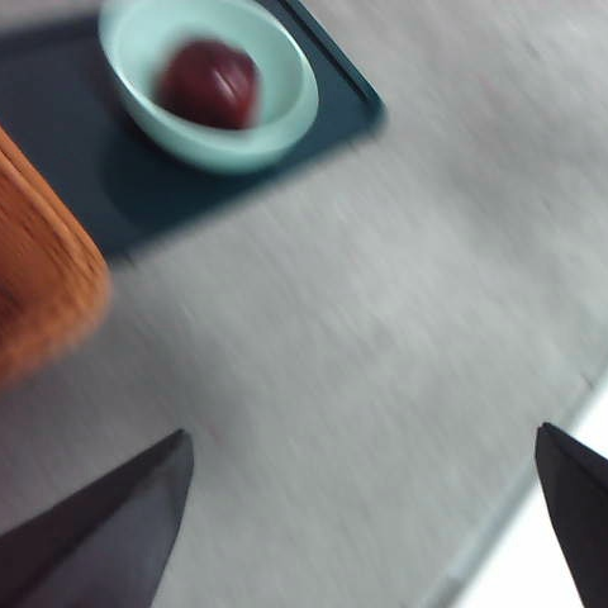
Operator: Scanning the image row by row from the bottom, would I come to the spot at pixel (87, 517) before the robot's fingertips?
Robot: yes
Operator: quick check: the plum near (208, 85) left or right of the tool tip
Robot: left
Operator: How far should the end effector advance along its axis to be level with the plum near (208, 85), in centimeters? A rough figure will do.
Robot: 27
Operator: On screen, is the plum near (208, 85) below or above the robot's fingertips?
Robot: above
